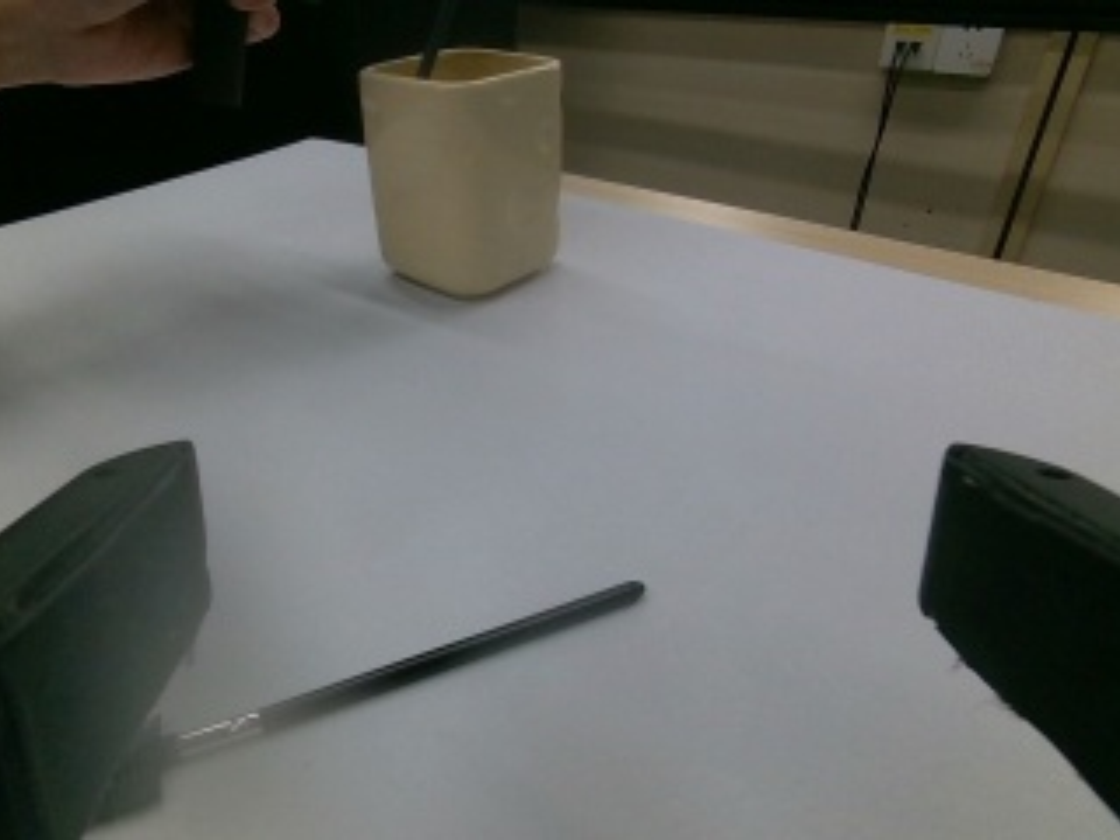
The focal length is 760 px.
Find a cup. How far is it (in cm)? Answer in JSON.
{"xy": [463, 127], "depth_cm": 34.7}
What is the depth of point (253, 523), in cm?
26.4
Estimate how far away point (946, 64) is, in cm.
121.7
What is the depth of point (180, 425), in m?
0.32
